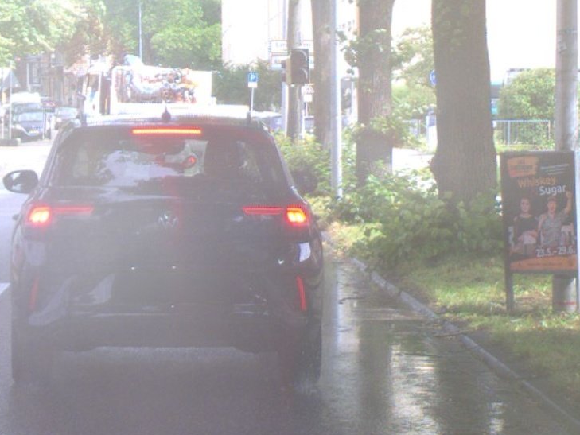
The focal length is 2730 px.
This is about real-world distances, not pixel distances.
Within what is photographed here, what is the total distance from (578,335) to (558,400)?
3614mm

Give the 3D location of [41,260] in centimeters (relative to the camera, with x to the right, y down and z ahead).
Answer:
(-134, 23, 1463)

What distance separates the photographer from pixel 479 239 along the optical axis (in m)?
25.0

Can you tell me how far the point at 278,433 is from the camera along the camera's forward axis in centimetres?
1461

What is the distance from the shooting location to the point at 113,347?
14592 mm

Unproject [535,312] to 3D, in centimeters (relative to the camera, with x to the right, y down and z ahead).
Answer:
(188, 72, 2099)

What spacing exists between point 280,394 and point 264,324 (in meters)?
0.39

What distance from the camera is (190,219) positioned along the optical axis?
14702mm

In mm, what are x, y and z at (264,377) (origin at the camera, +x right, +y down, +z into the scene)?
(-137, 859, 14808)

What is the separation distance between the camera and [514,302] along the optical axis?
22.2 meters

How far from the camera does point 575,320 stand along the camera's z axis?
20.1m

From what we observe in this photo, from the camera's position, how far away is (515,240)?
81.7ft

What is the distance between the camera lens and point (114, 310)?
1462 cm

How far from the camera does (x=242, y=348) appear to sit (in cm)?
1466

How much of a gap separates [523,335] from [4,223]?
17.0ft

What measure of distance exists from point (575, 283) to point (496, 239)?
496cm
